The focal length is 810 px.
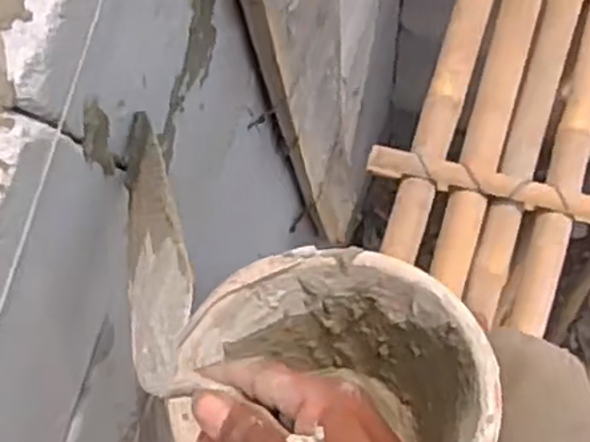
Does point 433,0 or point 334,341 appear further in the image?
point 433,0

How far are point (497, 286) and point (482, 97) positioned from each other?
31.7 centimetres

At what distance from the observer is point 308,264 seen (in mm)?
704

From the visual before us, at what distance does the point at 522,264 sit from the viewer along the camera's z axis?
1.336 m

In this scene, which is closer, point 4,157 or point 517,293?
point 4,157

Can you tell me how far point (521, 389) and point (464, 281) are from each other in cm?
67.6

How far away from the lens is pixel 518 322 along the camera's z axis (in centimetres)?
132.8

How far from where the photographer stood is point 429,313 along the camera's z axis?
27.00 inches

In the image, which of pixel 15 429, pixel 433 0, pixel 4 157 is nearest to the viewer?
pixel 4 157

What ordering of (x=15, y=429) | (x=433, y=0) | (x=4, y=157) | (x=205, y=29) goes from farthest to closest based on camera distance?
(x=433, y=0)
(x=205, y=29)
(x=15, y=429)
(x=4, y=157)

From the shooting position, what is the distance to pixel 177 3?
0.497 meters

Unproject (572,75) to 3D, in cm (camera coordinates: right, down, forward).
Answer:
(46.3, -24.3, 136.5)

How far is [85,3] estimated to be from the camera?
0.364 metres

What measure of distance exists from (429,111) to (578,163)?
10.01 inches

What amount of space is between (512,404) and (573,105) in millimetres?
825

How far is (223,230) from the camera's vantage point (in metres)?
1.261

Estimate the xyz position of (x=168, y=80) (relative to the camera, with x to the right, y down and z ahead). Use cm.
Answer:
(-7.9, -8.8, 51.7)

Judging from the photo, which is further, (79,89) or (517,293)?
(517,293)

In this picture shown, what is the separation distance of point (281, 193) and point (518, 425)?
0.800 m

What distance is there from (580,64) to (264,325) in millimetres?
891

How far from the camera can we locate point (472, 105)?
1366 mm

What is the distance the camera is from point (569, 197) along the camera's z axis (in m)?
1.310

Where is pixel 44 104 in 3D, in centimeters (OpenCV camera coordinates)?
(-10.7, -4.9, 35.3)
